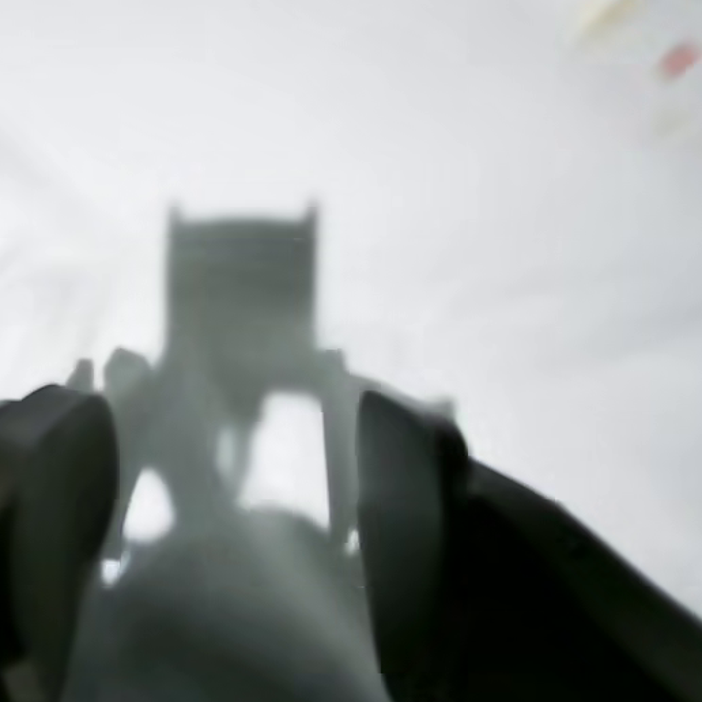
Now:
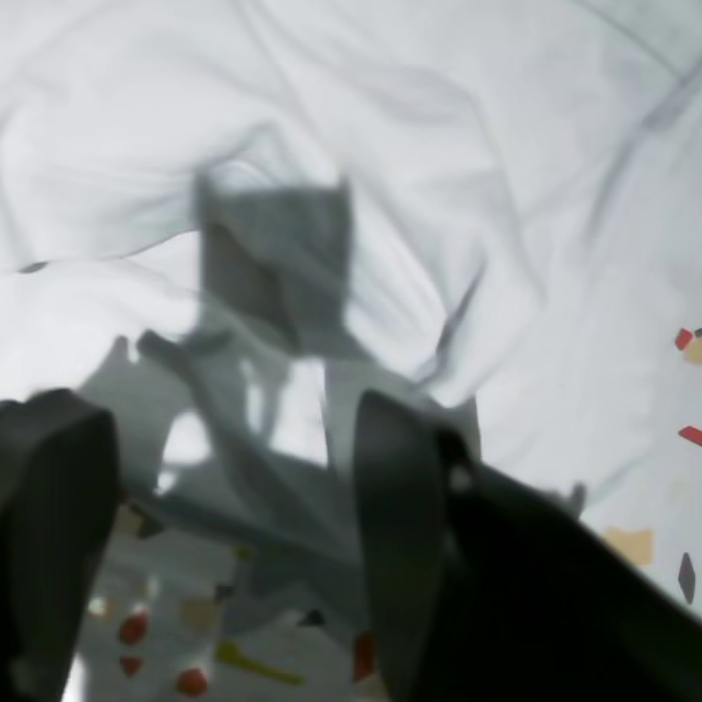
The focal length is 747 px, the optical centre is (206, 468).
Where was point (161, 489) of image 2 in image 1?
hidden
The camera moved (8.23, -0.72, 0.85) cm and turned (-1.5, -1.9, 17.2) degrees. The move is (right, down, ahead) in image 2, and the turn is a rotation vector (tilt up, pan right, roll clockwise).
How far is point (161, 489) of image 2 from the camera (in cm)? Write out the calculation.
In image 1: hidden, so can't triangulate
Depth: about 22.9 cm
